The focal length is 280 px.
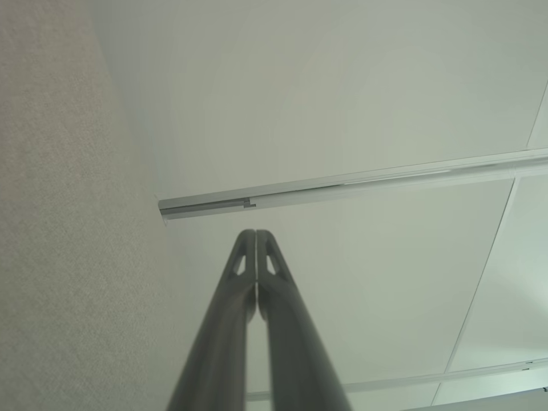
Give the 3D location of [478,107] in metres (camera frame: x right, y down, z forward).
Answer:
(0.510, -0.246, 0.716)

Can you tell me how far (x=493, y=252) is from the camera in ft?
3.109

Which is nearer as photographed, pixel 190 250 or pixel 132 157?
pixel 132 157

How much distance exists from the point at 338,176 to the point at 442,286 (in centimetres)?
62.3

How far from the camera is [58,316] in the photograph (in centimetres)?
17.4

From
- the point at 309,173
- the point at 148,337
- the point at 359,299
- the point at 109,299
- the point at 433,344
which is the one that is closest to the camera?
the point at 109,299

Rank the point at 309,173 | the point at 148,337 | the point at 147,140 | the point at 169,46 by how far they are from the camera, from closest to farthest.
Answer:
1. the point at 148,337
2. the point at 169,46
3. the point at 147,140
4. the point at 309,173

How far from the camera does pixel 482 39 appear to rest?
25.28 inches

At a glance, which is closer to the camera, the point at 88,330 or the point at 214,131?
the point at 88,330

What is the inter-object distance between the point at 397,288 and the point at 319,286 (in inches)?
11.26

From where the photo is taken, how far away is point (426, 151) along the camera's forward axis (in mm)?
757

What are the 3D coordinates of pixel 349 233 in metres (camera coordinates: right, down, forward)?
(0.229, 0.088, 0.865)

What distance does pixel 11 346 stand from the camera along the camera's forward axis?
138 mm

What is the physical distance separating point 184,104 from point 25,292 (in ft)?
1.842

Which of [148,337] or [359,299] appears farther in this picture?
[359,299]

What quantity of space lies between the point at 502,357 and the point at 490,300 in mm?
437

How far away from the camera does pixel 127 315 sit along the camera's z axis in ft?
0.836

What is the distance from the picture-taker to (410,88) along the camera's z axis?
0.678 m

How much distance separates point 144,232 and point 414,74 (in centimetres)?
67.4

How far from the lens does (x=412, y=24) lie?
61.6cm

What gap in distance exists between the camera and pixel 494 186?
829 mm

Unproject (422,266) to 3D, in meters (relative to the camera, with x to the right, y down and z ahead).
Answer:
(0.500, 0.207, 0.954)

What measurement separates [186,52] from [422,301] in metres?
1.094
